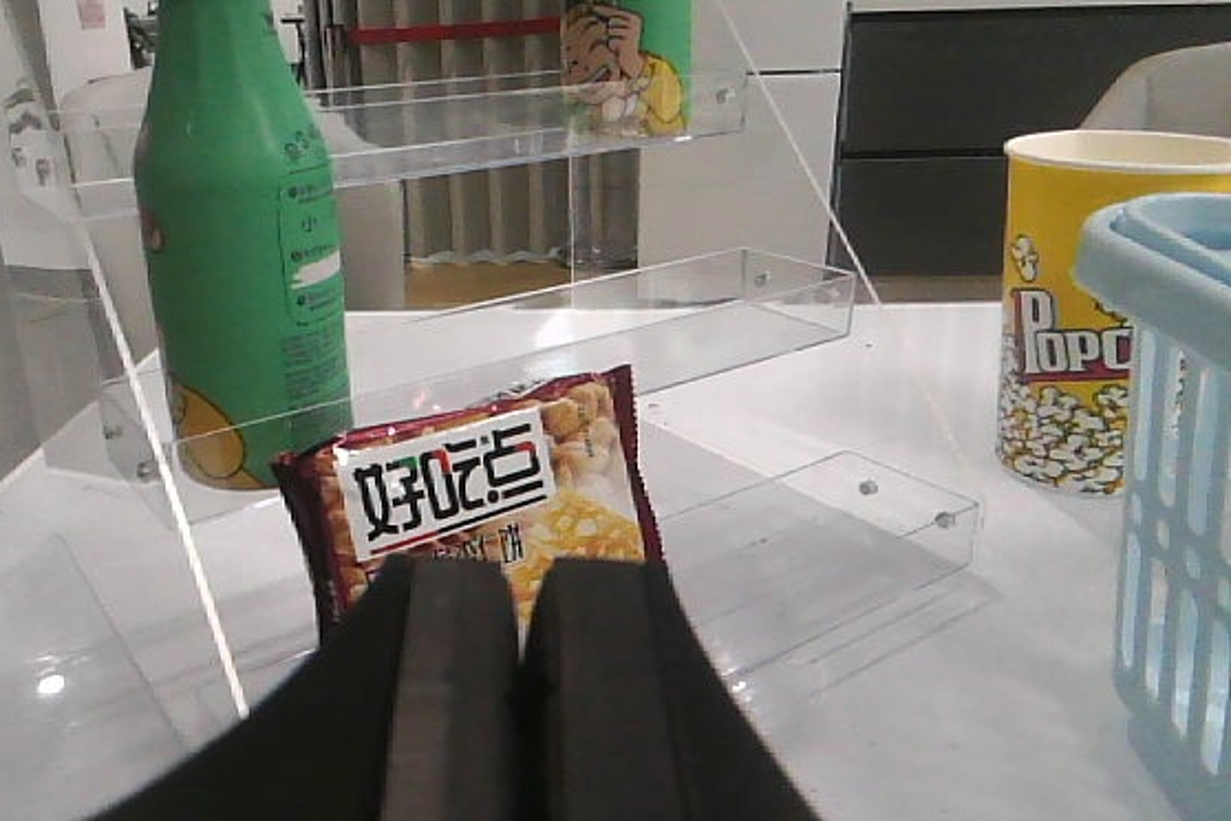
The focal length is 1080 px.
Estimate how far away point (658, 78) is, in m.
0.524
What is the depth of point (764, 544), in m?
0.544
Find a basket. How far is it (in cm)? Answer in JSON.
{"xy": [1154, 252], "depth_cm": 31.9}
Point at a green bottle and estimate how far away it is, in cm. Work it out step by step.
Location: (232, 179)
Edges: (139, 208), (331, 181)
Apparent size = sqrt((331 - 139)^2 + (208 - 181)^2) = 194 px
True size ≈ 6.3 cm
Distance from the camera = focal length * true size / apparent size = 1080 * 6.3 / 194 = 35.1 cm
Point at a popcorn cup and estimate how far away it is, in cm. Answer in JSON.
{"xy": [1066, 349], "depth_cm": 55.6}
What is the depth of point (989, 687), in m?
0.432
